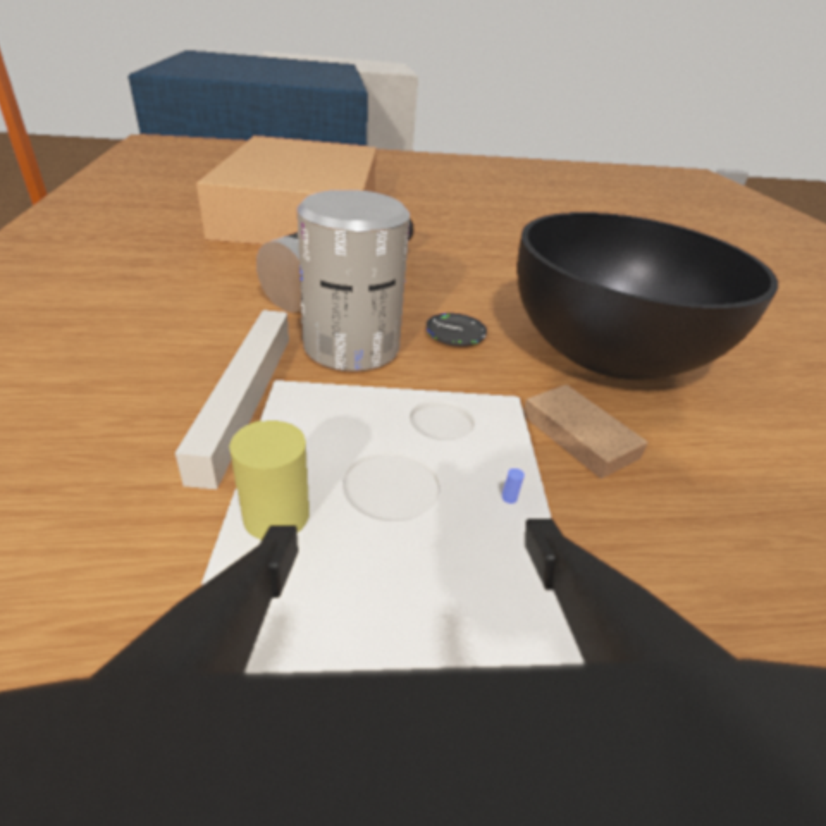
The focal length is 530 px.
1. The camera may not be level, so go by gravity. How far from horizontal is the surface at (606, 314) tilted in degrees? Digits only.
86
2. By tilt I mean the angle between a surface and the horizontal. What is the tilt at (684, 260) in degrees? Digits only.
81
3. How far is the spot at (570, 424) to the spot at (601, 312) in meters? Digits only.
0.076
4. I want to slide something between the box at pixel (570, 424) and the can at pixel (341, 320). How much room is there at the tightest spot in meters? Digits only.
0.106
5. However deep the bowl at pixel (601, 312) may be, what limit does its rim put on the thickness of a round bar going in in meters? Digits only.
0.175
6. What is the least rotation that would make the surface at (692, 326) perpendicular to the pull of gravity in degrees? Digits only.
86
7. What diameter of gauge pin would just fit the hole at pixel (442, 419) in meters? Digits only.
0.041
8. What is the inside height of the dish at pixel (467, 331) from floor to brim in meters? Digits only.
0.006
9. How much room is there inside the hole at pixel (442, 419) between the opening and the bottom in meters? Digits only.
0.007
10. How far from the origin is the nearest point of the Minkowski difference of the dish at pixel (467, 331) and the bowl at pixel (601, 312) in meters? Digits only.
0.034
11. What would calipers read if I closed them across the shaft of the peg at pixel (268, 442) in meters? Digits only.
0.032
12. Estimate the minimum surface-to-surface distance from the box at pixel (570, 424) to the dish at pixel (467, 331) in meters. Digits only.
0.084
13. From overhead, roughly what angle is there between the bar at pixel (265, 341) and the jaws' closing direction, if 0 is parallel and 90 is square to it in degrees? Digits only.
85
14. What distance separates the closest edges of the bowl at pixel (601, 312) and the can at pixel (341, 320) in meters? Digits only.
0.088
